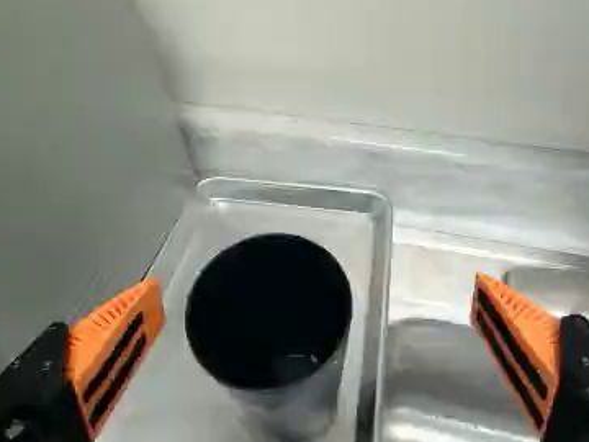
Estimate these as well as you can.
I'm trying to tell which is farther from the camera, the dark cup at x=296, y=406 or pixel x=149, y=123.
pixel x=149, y=123
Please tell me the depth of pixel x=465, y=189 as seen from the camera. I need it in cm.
41
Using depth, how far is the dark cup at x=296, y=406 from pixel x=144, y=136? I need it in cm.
26
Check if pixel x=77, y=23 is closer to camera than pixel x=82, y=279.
Yes
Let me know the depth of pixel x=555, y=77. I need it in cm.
33
